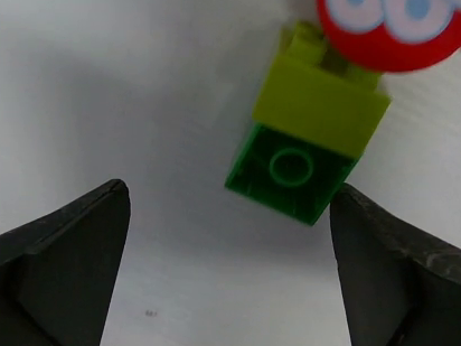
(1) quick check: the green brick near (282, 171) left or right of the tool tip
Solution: right
